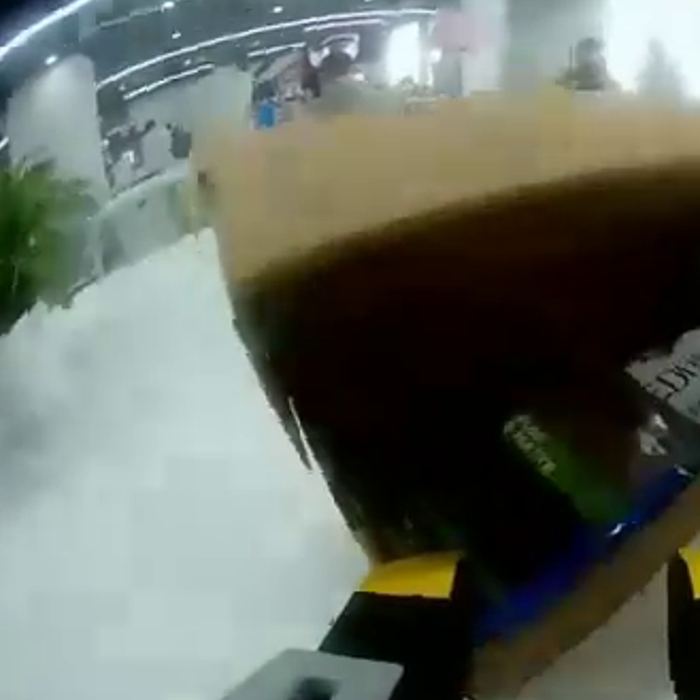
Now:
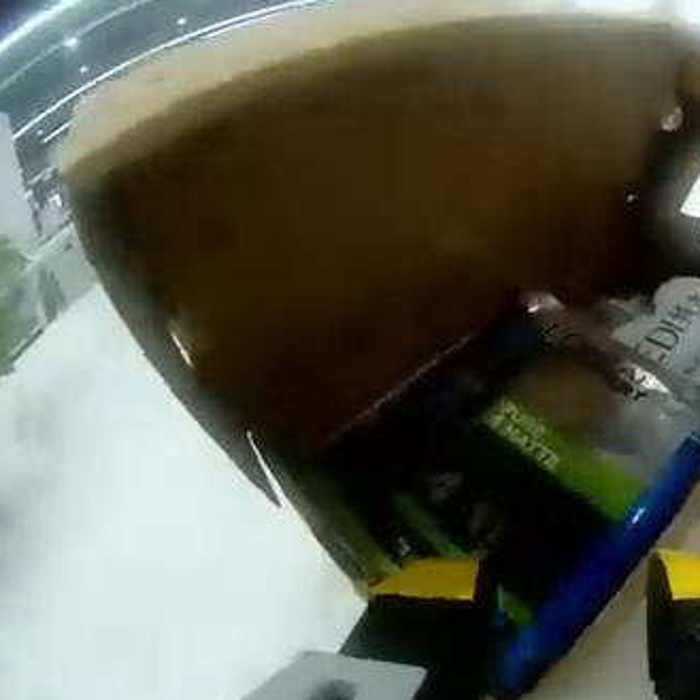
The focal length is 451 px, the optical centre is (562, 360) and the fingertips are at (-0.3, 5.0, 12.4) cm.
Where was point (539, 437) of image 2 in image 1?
[541, 444]
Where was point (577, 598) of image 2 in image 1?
[551, 582]
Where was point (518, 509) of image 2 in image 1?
[513, 504]
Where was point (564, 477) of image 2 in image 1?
[557, 482]
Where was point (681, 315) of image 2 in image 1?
[695, 362]
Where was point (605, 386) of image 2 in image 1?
[612, 415]
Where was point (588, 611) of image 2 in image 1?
[556, 599]
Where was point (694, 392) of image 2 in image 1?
[691, 429]
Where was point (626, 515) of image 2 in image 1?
[608, 522]
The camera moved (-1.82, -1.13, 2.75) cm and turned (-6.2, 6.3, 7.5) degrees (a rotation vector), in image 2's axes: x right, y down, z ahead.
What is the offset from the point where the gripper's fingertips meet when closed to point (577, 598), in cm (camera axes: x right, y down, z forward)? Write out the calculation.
In image 1: (551, 582)
Lens distortion: large, but it has little effect on this depth
With the camera's turn undone = (551, 582) rotated by (6.2, -6.3, -7.5) degrees = (528, 528)
Parallax in y = 528 - 598 = -70 px
Pixels from centre = 528 - 360 = 168 px
Depth = (focal length * move down - pixels from centre * move ahead) / parallax = (451 * (-1.13) - 168 * 2.75) / (-70) = (-509.63 - 462) / (-70) = -971.63 / (-70) = 13.9 cm
Right of the camera ~ 0.5 cm
Down from the camera ~ 8.2 cm
Offset = (right, down, depth) - fingertips = (0.5, 8.2, 13.9) - (-0.3, 5.0, 12.4) = (0.8, 3.2, 1.5) cm
Would closing now pinch that exact spot? no
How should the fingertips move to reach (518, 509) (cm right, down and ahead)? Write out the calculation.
In image 1: (513, 504)
Lens distortion: small
With the camera's turn undone = (513, 504) rotated by (6.2, -6.3, -7.5) degrees = (480, 462)
Parallax in y = 462 - 509 = -47 px
Pixels from centre = 462 - 360 = 102 px
Depth = (focal length * move down - pixels from centre * move ahead) / parallax = (451 * (-1.13) - 102 * 2.75) / (-47) = (-509.63 - 280.5) / (-47) = -790.13 / (-47) = 16.8 cm
Right of the camera ~ -1.7 cm
Down from the camera ~ 5.8 cm
Offset = (right, down, depth) - fingertips = (-1.7, 5.8, 16.8) - (-0.3, 5.0, 12.4) = (-1.4, 0.8, 4.4) cm
Would closing now pinch that exact spot? no
